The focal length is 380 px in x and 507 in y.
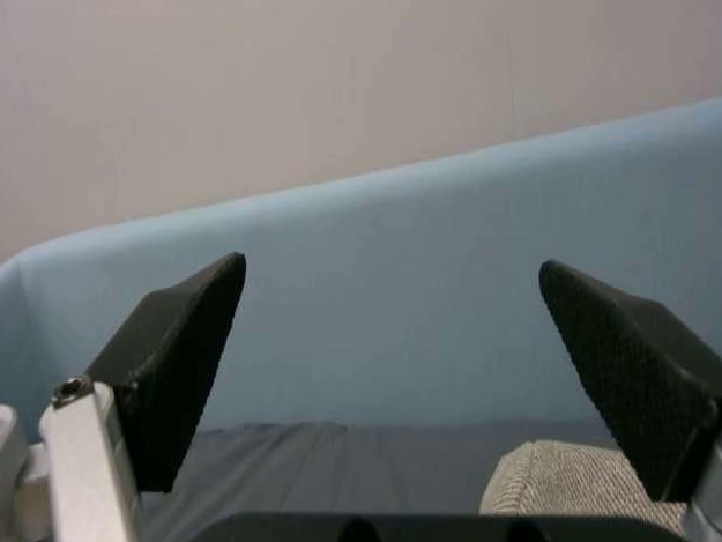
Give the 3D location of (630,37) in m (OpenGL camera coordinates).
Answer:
(0.489, 0.318, -0.676)

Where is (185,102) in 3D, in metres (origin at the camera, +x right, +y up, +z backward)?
(-0.393, 0.283, -0.834)

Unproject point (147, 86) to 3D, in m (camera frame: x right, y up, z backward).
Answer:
(-0.482, 0.312, -0.838)

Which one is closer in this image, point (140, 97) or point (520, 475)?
point (520, 475)

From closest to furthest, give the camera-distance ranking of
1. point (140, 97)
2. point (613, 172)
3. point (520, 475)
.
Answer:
1. point (520, 475)
2. point (613, 172)
3. point (140, 97)

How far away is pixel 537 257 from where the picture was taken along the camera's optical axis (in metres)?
0.652

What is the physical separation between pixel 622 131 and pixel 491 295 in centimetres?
28.9

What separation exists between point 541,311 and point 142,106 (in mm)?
904

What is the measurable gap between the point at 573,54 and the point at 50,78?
1.138 meters

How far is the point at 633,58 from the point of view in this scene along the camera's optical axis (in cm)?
68.3

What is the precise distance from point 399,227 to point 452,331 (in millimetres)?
176

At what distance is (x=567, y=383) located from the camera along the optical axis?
680 mm

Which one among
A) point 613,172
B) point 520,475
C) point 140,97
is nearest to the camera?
point 520,475

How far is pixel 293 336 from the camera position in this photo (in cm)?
75.7

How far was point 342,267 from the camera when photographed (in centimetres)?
71.6

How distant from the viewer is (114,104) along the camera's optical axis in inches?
33.84

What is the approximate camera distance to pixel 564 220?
0.634 m

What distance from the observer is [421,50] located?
2.429ft

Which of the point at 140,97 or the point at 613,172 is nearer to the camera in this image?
the point at 613,172

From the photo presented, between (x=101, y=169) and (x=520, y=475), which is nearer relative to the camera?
(x=520, y=475)

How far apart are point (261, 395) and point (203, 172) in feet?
1.324

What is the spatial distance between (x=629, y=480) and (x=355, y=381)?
48.0 cm

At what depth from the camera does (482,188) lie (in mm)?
649
